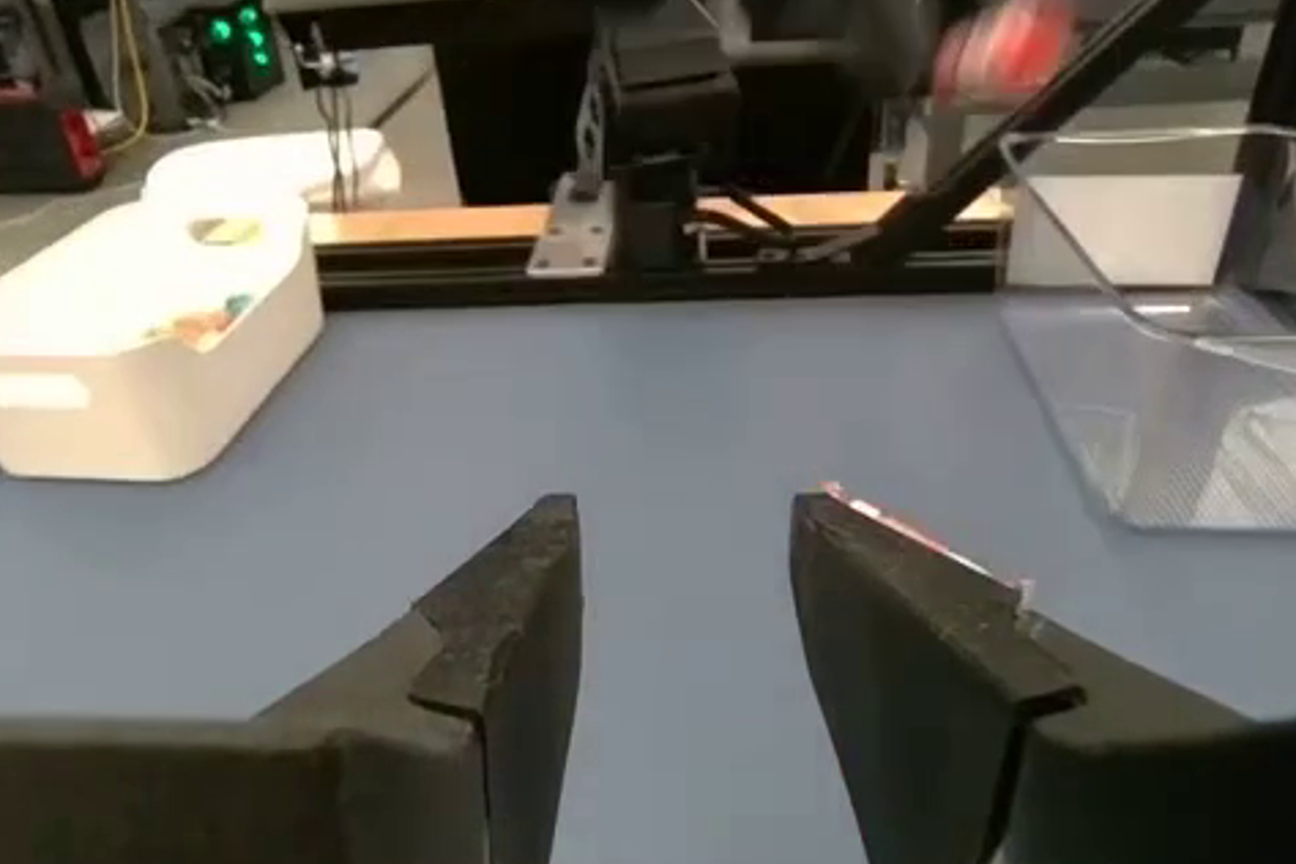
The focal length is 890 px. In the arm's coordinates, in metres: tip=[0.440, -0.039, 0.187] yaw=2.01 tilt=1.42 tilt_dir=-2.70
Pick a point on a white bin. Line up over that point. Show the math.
White bin: pixel (102, 400)
Spot straight below the gripper: below the image
Gap right in the image ≈ -0.258 m
Gap up in the image ≈ 0.279 m
Image right, in the arm's axes = (cos(yaw), sin(yaw)) = (cos(2.01), sin(2.01)) = (-0.425, 0.905)
Image up, in the arm's axes = (-sin(yaw), cos(yaw)) = (-0.905, -0.425)
Move = gap right · image right + gap up · image up = -0.258 · (-0.425, 0.905) + 0.279 · (-0.905, -0.425) = (-0.143, -0.352) m
New position = tip + move = (0.440, -0.039) + (-0.143, -0.352) = (0.297, -0.391) m
Distance to move = √((-0.143)² + (-0.352)²) = 0.380 m
Lined up before moving (within 0.02 m)? 0.380 ≥ 0.02, so no
